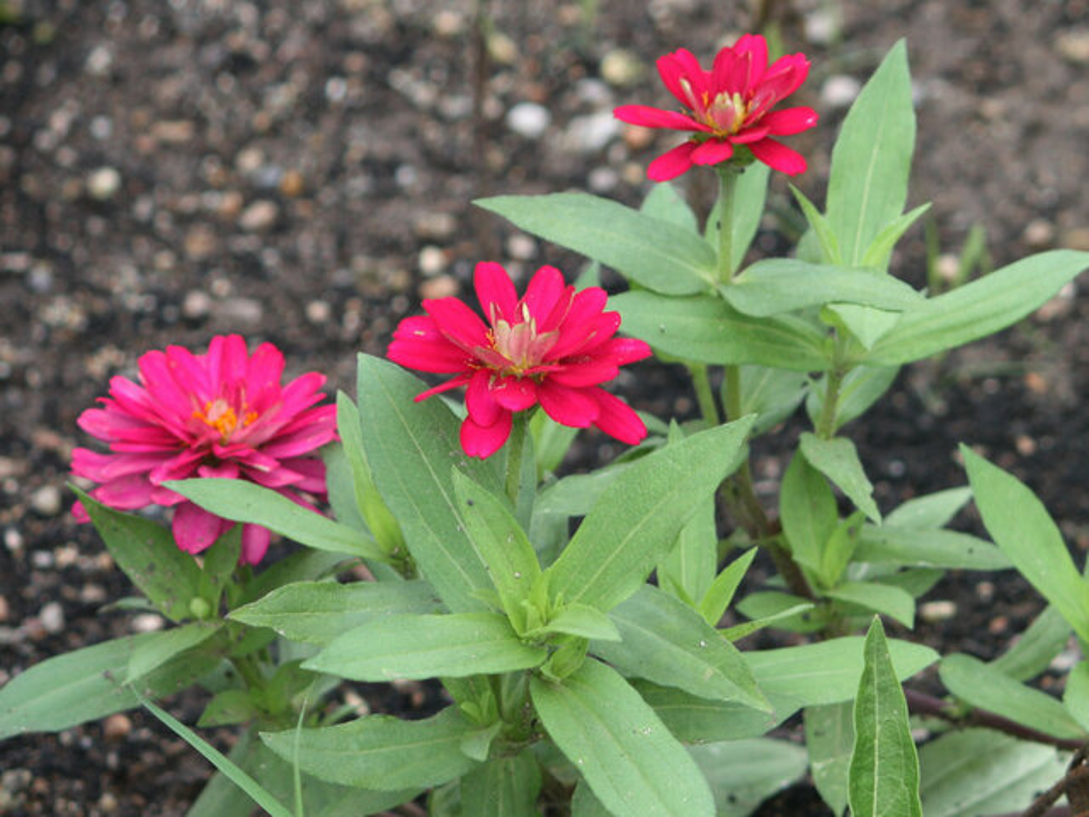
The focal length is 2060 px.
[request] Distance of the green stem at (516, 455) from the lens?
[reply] 42.3cm
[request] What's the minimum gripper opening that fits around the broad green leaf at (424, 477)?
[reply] 2.3cm
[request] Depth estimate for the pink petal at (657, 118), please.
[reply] 44.1cm
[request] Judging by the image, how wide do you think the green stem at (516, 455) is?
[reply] 0.3cm
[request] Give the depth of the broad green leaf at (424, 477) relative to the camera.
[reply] 42.7cm
